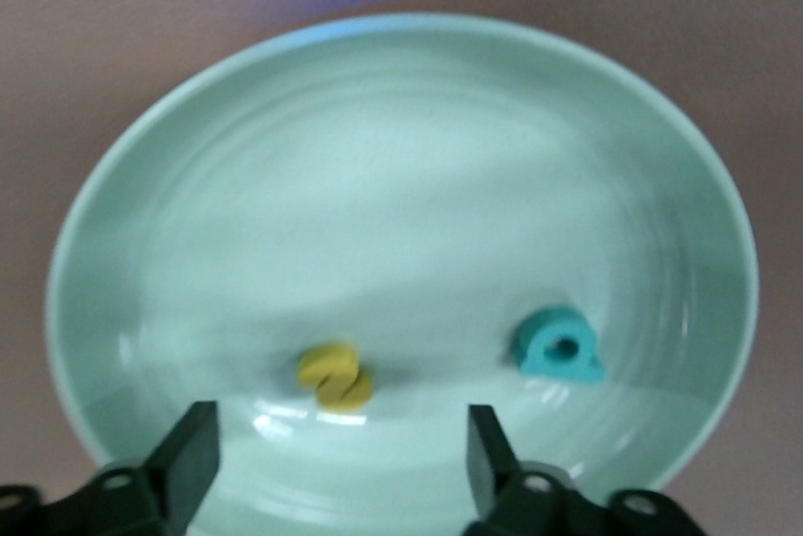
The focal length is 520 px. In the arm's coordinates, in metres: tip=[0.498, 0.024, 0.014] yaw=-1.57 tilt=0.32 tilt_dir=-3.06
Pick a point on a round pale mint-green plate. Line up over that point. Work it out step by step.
Round pale mint-green plate: pixel (391, 184)
Where the gripper would land: (347, 401)
Gap right in the picture ≈ 0.015 m
Gap up in the picture ≈ 0.075 m
Picture right, in the arm's axes = (cos(yaw), sin(yaw)) = (cos(-1.57), sin(-1.57)) = (0.001, -1.000)
Picture up, in the arm's axes = (-sin(yaw), cos(yaw)) = (1.000, 0.001)
Move = gap right · picture right + gap up · picture up = 0.015 · (0.001, -1.000) + 0.075 · (1.000, 0.001) = (0.075, -0.015) m
Target = tip + move = (0.498, 0.024) + (0.075, -0.015) = (0.573, 0.009) m
Distance to move = √(0.075² + (-0.015)²) = 0.076 m
Lined up before the move (within 0.02 m)? 0.076 ≥ 0.02, so no
